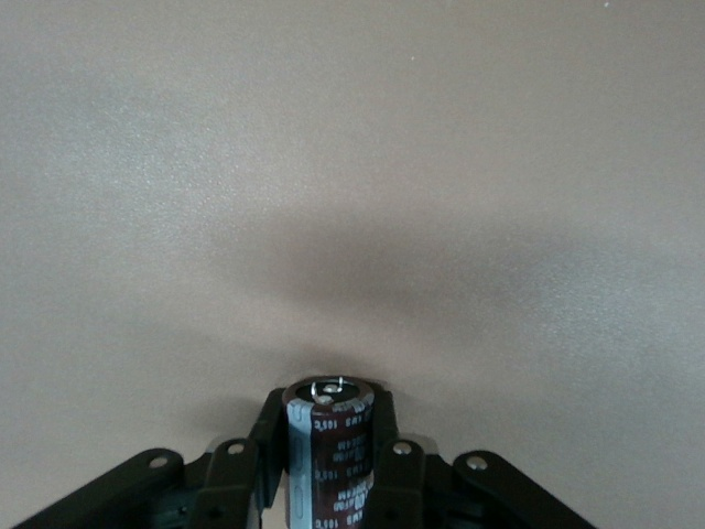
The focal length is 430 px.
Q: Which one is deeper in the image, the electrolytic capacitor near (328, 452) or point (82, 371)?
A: The more distant is point (82, 371).
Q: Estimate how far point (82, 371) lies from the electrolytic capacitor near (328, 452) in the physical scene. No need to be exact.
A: Roughly 96 mm.
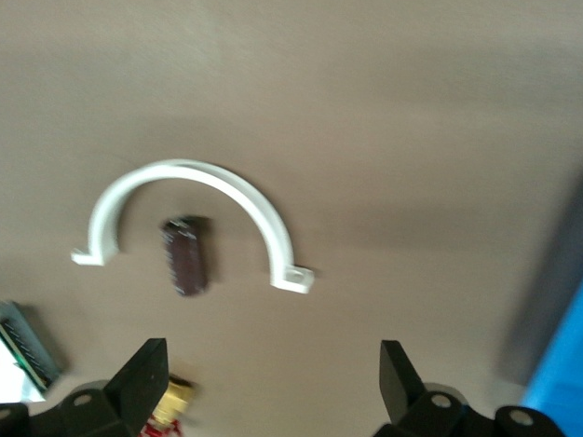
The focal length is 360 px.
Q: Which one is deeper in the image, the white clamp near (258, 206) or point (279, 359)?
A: The more distant is point (279, 359).
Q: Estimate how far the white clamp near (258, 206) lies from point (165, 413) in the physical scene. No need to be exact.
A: Roughly 254 mm.
